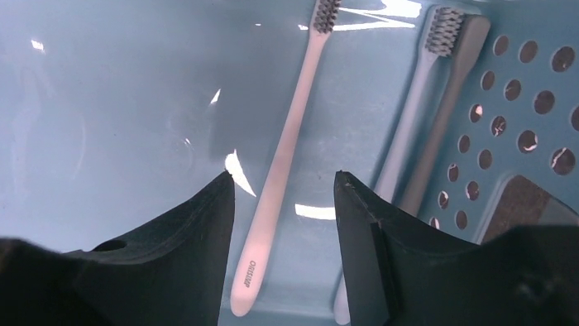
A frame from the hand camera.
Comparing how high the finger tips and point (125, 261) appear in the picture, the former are higher.
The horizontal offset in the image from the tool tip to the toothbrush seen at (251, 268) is 2.0cm left.
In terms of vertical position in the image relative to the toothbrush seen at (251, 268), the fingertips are further up.
